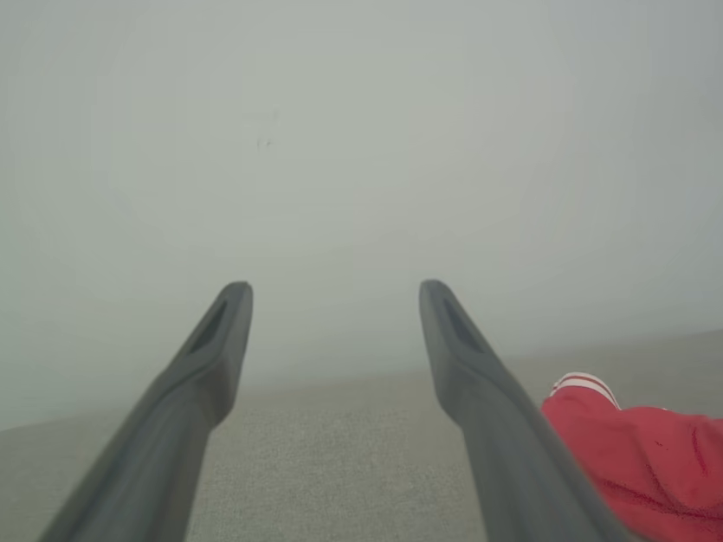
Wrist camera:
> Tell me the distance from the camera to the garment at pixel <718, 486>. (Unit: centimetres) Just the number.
24.8
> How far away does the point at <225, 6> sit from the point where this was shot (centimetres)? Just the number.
45.7
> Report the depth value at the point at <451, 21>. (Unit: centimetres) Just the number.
49.9
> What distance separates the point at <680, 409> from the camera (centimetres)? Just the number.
39.1
